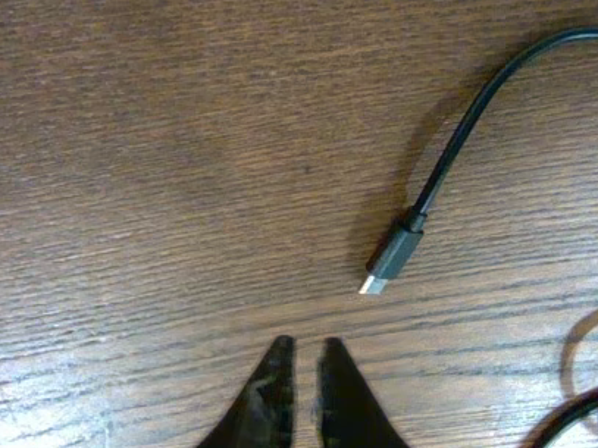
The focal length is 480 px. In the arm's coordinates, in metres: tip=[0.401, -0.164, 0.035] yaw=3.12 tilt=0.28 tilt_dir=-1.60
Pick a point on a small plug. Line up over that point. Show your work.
Small plug: pixel (394, 251)
Where the gripper would land: (315, 285)
Offset right in the picture ~ 0.022 m
Offset up in the picture ~ 0.011 m
Picture right, in the arm's axes = (cos(yaw), sin(yaw)) = (cos(3.12), sin(3.12)) = (-1.000, 0.022)
Picture up, in the arm's axes = (-sin(yaw), cos(yaw)) = (-0.022, -1.000)
Move = offset right * picture right + offset up * picture up = 0.022 * (-1.000, 0.022) + 0.011 * (-0.022, -1.000) = (-0.022, -0.011) m
Target = tip + move = (0.401, -0.164) + (-0.022, -0.011) = (0.379, -0.175) m
Length of the move = sqrt((-0.022)**2 + (-0.011)**2) = 0.025 m
Lined up before the move (within 0.02 m)? 0.025 >= 0.02, so no
